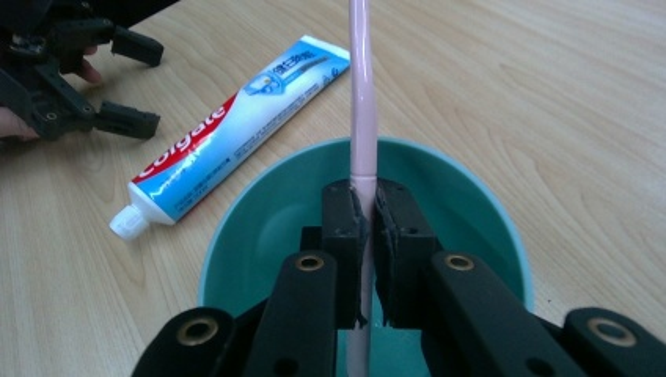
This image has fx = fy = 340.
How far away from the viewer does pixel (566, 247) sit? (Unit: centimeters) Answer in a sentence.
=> In this image, the depth of pixel (566, 247) is roughly 17.9 centimeters.
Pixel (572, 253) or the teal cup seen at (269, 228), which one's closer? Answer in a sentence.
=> Comparing the teal cup seen at (269, 228) with pixel (572, 253), the nearer to the camera is the teal cup seen at (269, 228).
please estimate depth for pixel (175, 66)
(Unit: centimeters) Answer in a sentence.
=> From the lens, pixel (175, 66) is about 32.4 centimeters away.
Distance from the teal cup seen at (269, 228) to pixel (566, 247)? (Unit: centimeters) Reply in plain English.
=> Straight-line distance, pixel (566, 247) to the teal cup seen at (269, 228): 15.7 centimeters.
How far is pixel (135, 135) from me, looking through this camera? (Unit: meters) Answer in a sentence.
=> The depth of pixel (135, 135) is 0.267 meters.
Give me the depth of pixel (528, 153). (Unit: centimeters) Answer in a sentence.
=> The camera sees pixel (528, 153) at a depth of 21.2 centimeters.
